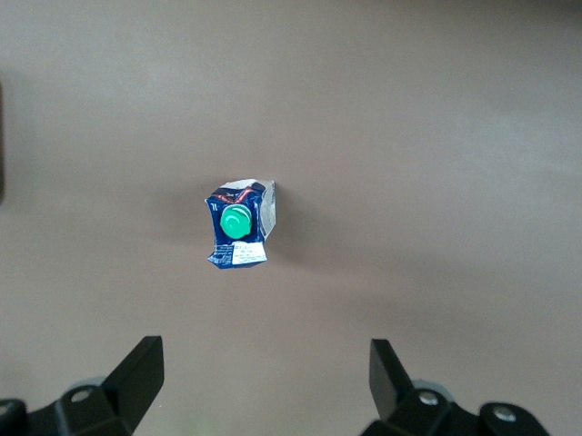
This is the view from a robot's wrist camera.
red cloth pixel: not in frame
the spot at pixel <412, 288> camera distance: 574 millimeters
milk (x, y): <238, 227>
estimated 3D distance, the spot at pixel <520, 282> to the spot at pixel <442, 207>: 186 millimeters
